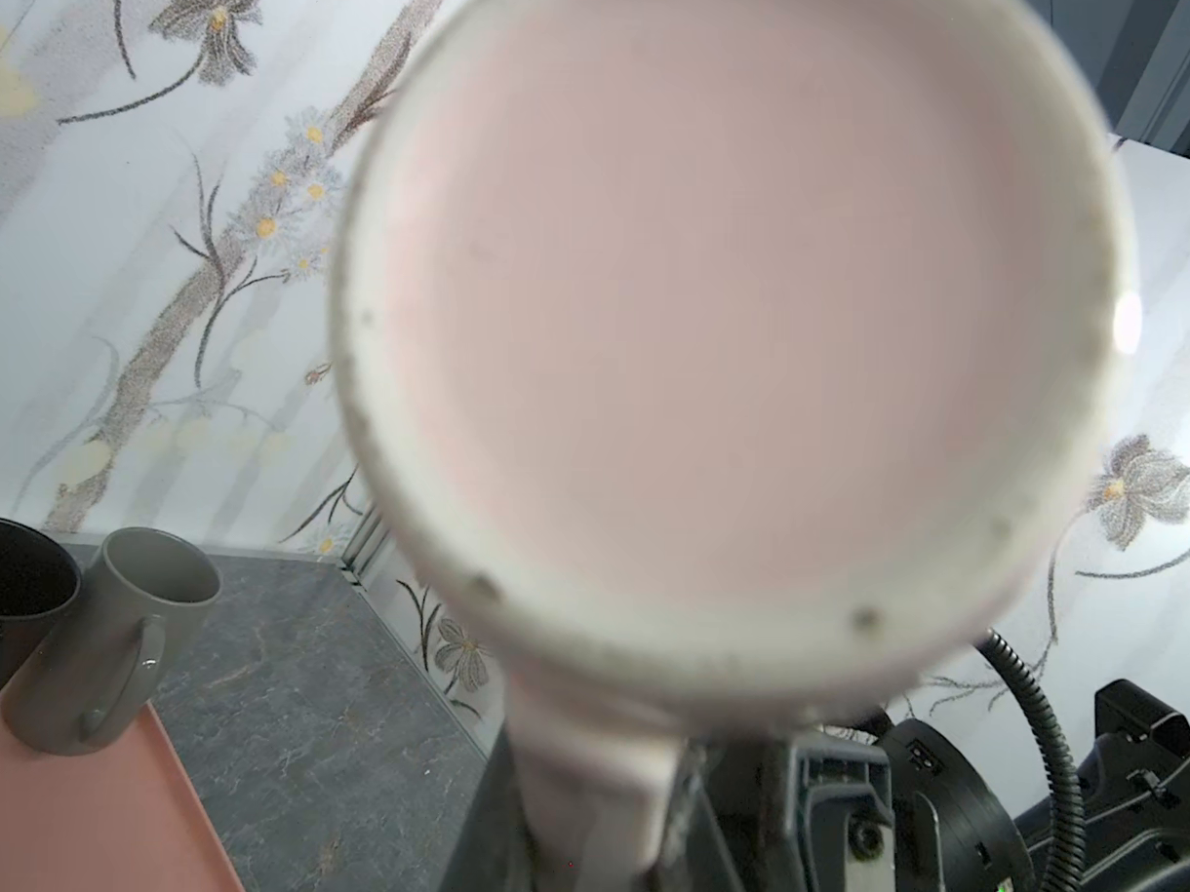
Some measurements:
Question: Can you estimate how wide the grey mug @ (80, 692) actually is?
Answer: About 2.9 in.

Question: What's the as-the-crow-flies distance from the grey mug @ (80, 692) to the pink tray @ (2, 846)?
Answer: About 3.0 in.

